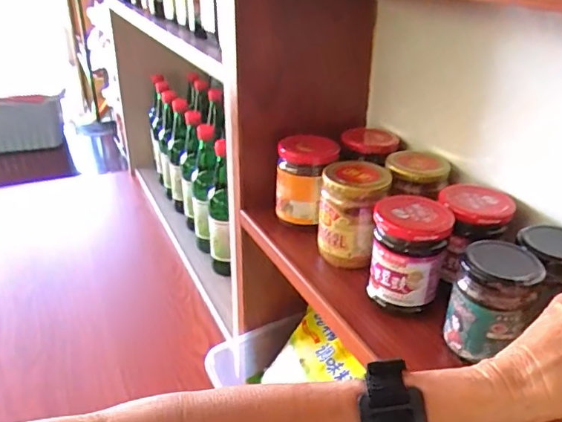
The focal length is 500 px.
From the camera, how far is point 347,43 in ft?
1.77

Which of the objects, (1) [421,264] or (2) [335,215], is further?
(2) [335,215]

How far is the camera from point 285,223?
0.55 meters

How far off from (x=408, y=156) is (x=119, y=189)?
3.025 ft

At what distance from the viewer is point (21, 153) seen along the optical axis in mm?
1433

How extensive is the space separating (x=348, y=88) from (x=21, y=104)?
3.343ft

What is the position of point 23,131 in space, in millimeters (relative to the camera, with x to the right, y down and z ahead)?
(-692, -215, 1390)

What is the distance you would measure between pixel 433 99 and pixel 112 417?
18.02 inches

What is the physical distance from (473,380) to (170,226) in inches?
34.26

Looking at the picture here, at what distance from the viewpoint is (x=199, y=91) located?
1123 mm

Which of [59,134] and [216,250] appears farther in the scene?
[59,134]

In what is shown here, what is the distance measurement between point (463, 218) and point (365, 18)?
0.23 meters

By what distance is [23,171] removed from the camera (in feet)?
4.74

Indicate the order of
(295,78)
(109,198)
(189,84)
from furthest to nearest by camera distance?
(109,198) → (189,84) → (295,78)

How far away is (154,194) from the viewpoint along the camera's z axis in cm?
118.2

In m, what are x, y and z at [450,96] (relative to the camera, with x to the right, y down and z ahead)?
(0.192, -0.131, 0.551)

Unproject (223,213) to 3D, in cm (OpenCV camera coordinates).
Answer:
(-10.1, 0.5, 89.3)

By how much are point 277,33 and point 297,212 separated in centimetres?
18.8

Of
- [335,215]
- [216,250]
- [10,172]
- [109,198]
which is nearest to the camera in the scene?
[335,215]

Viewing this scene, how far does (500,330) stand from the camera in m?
0.35

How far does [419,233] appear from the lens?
1.266 ft

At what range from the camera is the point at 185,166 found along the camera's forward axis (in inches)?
38.80

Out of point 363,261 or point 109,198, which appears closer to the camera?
point 363,261
